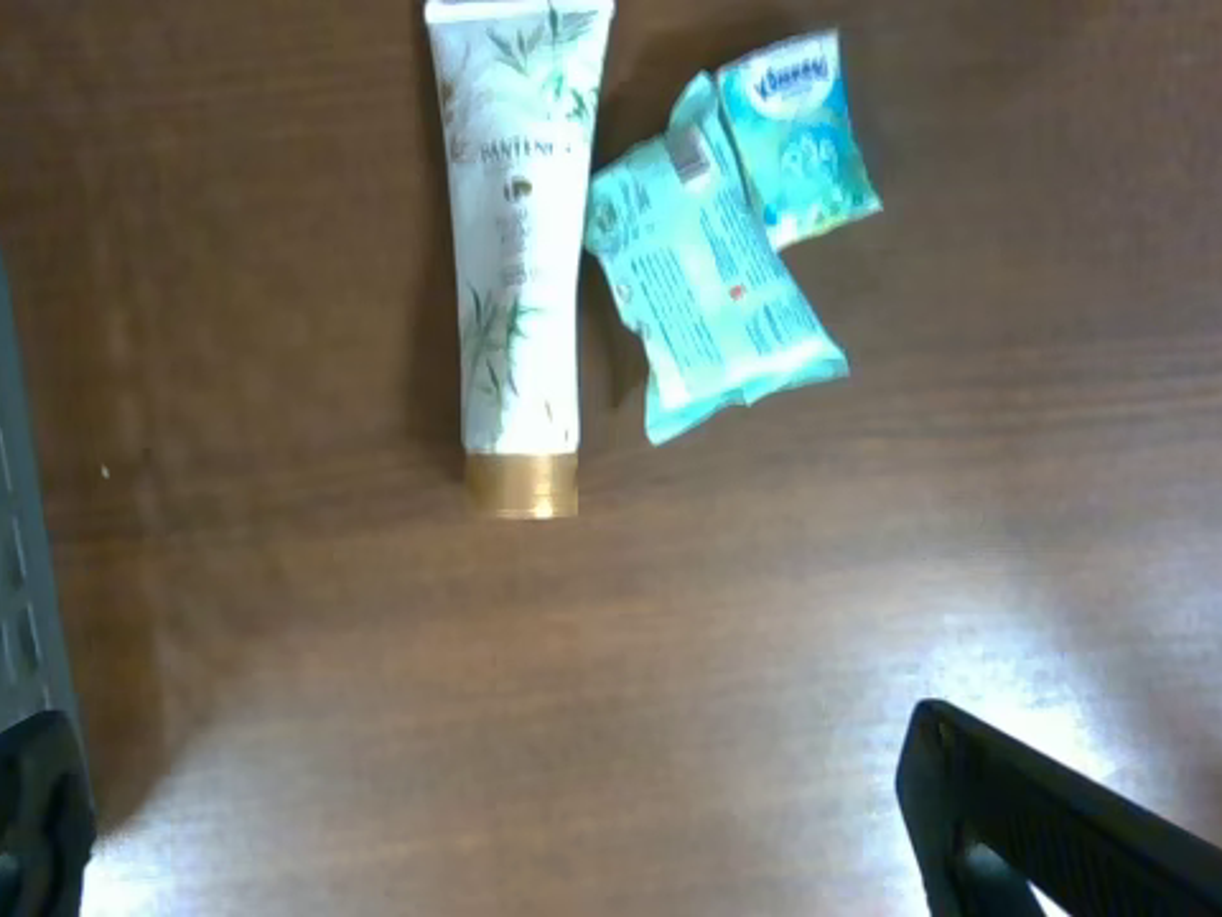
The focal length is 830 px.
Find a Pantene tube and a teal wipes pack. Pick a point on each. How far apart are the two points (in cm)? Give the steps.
Pantene tube: pixel (515, 47), depth: about 32.8 cm
Teal wipes pack: pixel (714, 306), depth: about 32.7 cm
Gap across the image: about 13.0 cm
Depth gap = 32.8 - 32.7 = 0.1 cm
Straight-line distance = sqrt(gap across the image^2 + depth gap^2) = sqrt(13.0^2 + 0.1^2) = 13.0 cm
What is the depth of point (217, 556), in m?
0.38
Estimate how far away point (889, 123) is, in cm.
35.5
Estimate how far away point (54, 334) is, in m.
0.37
